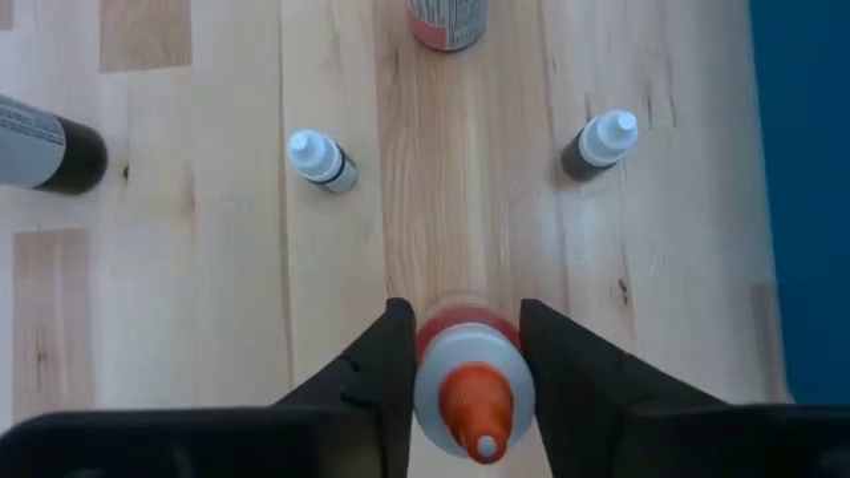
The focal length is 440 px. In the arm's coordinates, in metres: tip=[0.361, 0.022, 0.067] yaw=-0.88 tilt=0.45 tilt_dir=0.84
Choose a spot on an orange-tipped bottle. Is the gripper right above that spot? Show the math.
Orange-tipped bottle: pixel (474, 387)
Where the gripper would land: (468, 315)
Error right in the picture ~ 0.000 m
Error up in the picture ~ -0.012 m
Picture right, in the arm's axes = (cos(yaw), sin(yaw)) = (cos(-0.88), sin(-0.88)) = (0.637, -0.771)
Picture up, in the arm's axes = (-sin(yaw), cos(yaw)) = (0.771, 0.637)
Move = error right * picture right + error up * picture up = 0.000 * (0.637, -0.771) + (-0.012) * (0.771, 0.637) = (-0.009, -0.008) m
New position = tip + move = (0.361, 0.022) + (-0.009, -0.008) = (0.352, 0.014) m
Length of the move = sqrt((-0.009)**2 + (-0.008)**2) = 0.012 m
Lined up (within 0.02 m)? 0.012 < 0.02, so yes
